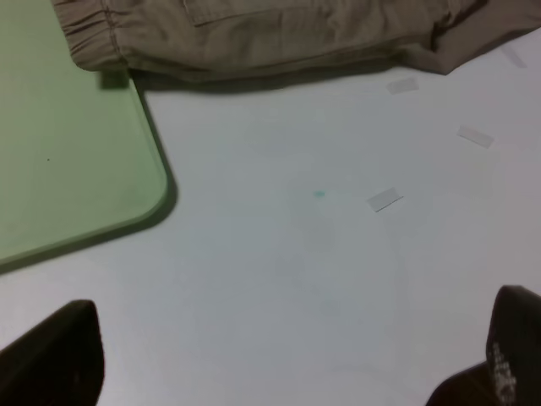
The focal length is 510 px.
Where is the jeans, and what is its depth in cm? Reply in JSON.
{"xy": [254, 34], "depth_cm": 45.0}
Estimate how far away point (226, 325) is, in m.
0.352
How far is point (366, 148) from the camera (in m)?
0.438
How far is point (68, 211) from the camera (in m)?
0.394
